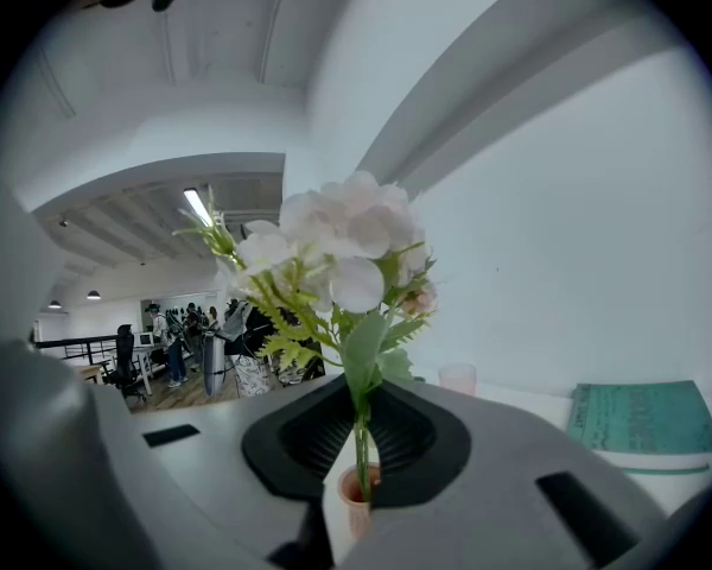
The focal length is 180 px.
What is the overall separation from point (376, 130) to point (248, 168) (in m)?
1.22

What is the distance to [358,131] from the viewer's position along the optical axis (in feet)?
1.68

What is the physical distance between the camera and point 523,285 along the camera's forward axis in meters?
0.30

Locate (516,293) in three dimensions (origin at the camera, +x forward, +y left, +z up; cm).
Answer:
(31.4, -35.3, -1.9)

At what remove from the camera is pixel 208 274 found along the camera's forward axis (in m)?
4.50

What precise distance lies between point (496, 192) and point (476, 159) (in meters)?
0.10

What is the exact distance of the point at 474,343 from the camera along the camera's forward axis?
0.42 meters

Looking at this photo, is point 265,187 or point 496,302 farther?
point 265,187

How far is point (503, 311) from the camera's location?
1.131 ft

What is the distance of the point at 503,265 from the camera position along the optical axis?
1.100ft

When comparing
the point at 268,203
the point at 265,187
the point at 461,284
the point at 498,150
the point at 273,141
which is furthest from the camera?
the point at 268,203

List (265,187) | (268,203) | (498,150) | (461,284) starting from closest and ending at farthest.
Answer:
1. (498,150)
2. (461,284)
3. (265,187)
4. (268,203)

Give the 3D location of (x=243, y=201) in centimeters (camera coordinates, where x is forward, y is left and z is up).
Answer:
(284.0, 207.9, 155.0)

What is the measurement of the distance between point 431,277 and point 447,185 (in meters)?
0.28

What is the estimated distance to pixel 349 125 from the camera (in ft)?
1.85

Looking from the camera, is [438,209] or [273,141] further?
[273,141]

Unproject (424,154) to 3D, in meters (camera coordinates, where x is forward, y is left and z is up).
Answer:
(0.477, -0.216, 0.416)

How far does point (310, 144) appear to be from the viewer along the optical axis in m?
1.07

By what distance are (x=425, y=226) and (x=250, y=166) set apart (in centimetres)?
137.8

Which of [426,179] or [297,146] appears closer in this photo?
[426,179]

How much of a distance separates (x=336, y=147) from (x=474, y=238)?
0.71 m

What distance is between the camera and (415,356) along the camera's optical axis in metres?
0.64

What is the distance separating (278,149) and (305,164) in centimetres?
30.0
